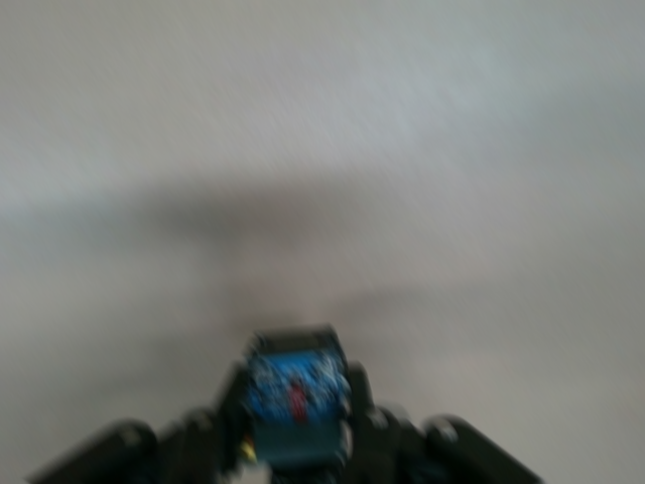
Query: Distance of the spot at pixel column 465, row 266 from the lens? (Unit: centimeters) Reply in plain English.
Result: The spot at pixel column 465, row 266 lies at roughly 18.7 cm from the camera.
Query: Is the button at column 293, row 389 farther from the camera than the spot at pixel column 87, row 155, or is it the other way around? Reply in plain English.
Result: Comparing how far the button at column 293, row 389 and the spot at pixel column 87, row 155 are from the camera, the farther is the spot at pixel column 87, row 155.
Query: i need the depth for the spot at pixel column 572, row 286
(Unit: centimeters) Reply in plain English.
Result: The z-distance from the camera to the spot at pixel column 572, row 286 is 19.0 cm.
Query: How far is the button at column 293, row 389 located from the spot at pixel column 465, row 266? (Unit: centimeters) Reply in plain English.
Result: The distance from the button at column 293, row 389 to the spot at pixel column 465, row 266 is 10.3 cm.
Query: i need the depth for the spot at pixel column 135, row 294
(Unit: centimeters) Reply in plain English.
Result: The range from the camera to the spot at pixel column 135, row 294 is 18.7 cm.
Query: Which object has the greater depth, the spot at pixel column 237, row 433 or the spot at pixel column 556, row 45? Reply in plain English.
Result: Between the spot at pixel column 237, row 433 and the spot at pixel column 556, row 45, the more distant from the lens is the spot at pixel column 556, row 45.
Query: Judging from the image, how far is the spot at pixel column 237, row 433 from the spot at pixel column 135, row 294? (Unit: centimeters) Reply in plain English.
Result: Measured in 3D, the distance from the spot at pixel column 237, row 433 to the spot at pixel column 135, row 294 is 9.4 cm.
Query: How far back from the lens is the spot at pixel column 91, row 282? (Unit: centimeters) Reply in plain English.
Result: The image puts the spot at pixel column 91, row 282 at a depth of 18.5 cm.
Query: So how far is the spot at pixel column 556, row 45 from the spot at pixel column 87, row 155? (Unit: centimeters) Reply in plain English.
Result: The segment joining the spot at pixel column 556, row 45 and the spot at pixel column 87, row 155 has a length of 21.2 cm.
